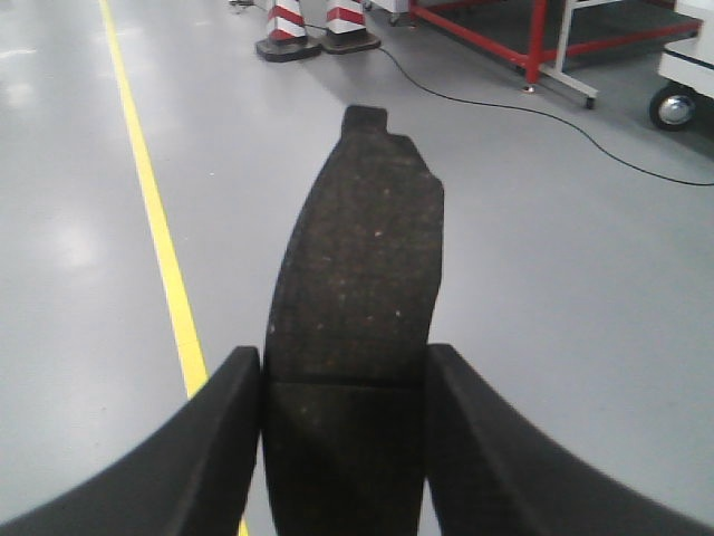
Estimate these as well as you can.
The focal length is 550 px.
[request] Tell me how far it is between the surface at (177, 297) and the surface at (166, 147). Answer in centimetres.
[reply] 106 cm
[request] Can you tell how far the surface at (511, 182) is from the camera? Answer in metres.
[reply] 2.13 m
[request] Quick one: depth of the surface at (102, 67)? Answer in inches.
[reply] 135 in
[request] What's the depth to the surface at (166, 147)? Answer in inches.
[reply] 98 in
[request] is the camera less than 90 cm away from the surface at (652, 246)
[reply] No
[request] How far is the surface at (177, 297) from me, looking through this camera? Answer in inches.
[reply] 66 in
